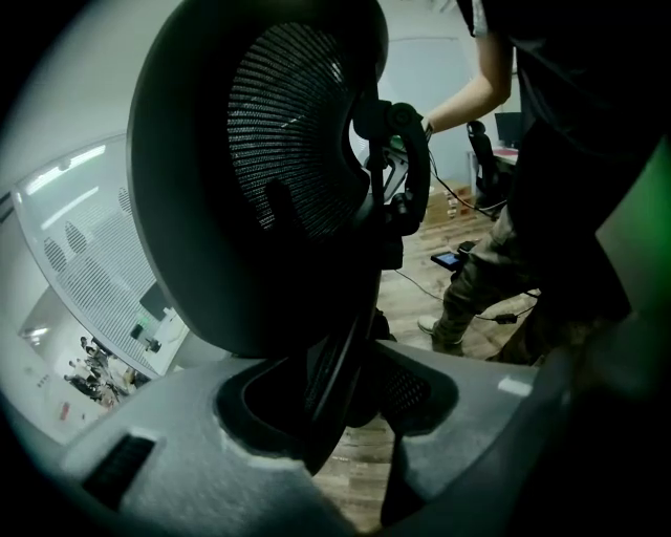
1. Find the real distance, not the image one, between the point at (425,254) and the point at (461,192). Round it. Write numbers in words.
One hundred five centimetres.
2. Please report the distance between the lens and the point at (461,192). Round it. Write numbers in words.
One hundred fifty-seven centimetres.
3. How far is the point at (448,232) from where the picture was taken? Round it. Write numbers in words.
One hundred fifty-nine centimetres.
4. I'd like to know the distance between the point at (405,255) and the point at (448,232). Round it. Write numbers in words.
Sixty-four centimetres.
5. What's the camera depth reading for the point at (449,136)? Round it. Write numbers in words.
One hundred fifty-five centimetres.
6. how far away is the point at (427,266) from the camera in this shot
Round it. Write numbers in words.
One hundred thirty-six centimetres.
